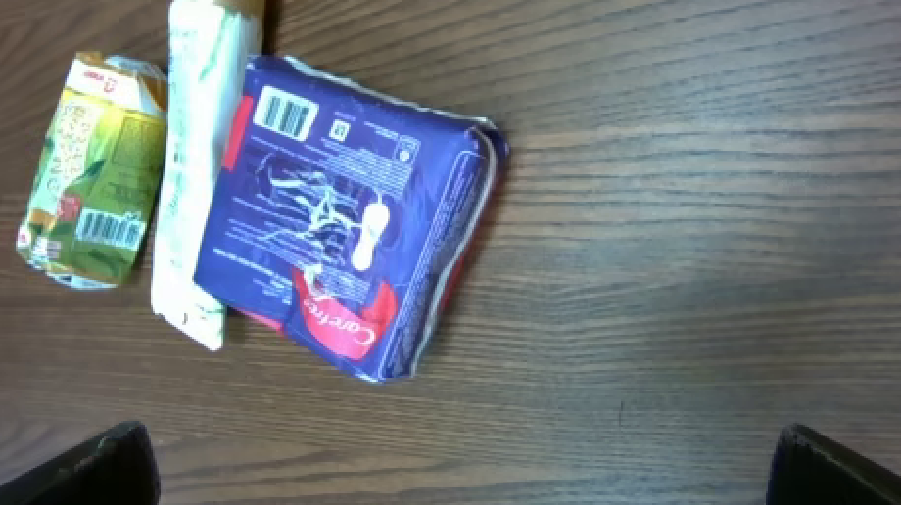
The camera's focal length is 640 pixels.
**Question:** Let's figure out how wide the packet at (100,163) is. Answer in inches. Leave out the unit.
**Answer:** 2.6

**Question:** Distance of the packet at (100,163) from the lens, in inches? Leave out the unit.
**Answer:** 14.3

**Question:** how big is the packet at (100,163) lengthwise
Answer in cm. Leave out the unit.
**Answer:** 14.2

